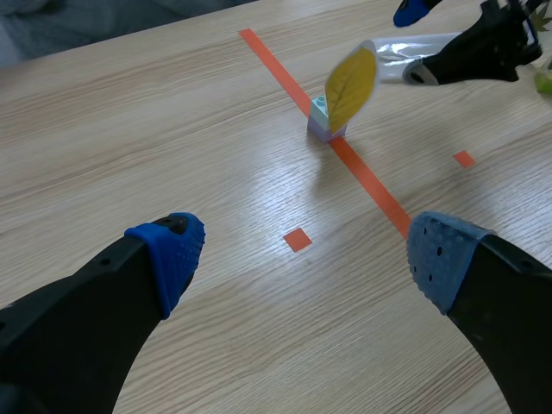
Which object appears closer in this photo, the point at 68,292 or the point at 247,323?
the point at 68,292

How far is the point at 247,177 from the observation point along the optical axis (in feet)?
1.148

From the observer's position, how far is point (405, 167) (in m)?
0.363

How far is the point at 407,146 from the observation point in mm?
378

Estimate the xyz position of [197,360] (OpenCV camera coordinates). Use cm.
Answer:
(-6.3, 11.4, 26.2)

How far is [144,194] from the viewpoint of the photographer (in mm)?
336

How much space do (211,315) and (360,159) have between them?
220 millimetres

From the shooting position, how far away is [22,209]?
0.324 m

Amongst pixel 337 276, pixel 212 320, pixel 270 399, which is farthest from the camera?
pixel 337 276

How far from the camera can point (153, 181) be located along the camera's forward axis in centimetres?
34.4

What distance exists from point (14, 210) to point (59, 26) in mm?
379

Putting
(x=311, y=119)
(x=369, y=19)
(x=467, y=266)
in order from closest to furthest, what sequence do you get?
(x=467, y=266) < (x=311, y=119) < (x=369, y=19)

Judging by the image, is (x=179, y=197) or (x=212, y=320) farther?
(x=179, y=197)

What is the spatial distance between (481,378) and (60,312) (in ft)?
0.988

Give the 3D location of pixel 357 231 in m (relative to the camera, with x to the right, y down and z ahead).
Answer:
(0.075, 0.017, 0.323)

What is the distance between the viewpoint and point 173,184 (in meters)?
0.343

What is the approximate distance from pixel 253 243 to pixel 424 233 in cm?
21.6

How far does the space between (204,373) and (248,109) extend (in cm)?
28.3

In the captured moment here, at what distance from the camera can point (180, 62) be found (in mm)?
436

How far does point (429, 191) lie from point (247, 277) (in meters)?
0.206

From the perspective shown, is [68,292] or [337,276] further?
[337,276]

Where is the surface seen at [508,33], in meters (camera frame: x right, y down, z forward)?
(0.182, -0.143, 0.265)

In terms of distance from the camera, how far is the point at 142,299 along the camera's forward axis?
0.294 feet
